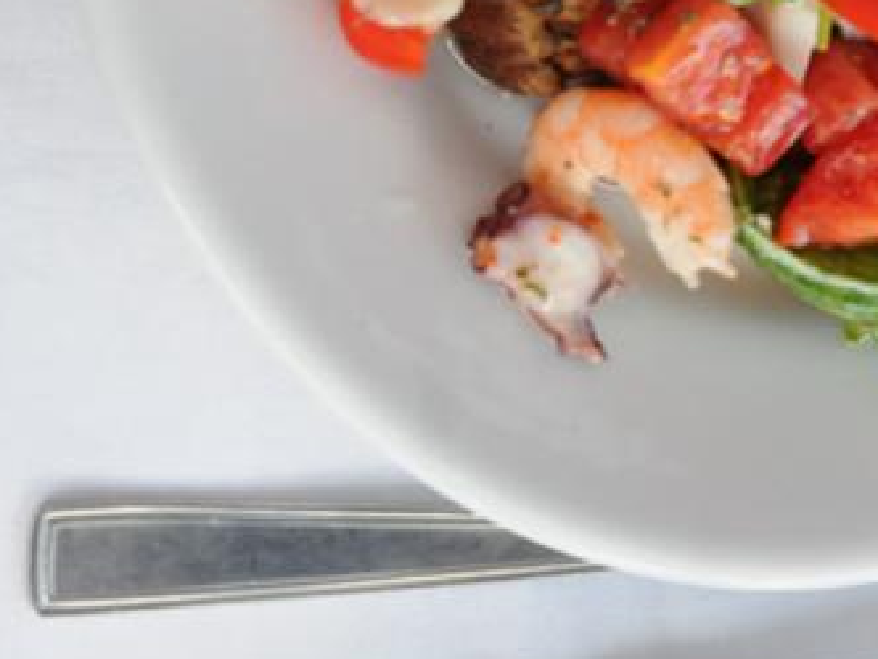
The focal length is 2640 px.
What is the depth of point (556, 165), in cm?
39.4
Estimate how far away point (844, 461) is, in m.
0.406
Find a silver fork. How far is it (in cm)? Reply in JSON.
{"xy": [458, 551], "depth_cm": 43.0}
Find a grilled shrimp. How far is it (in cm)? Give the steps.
Position in the image: (636, 173)
Endpoints: (540, 112), (728, 239)
Size in pixels = √((728 - 540)² + (239 - 112)²) = 227 px
Physical size ≈ 3.4 cm
Depth = focal length × physical size / size in pixels = 2640 × 3.4 / 227 = 39.5 cm
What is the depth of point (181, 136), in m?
0.372
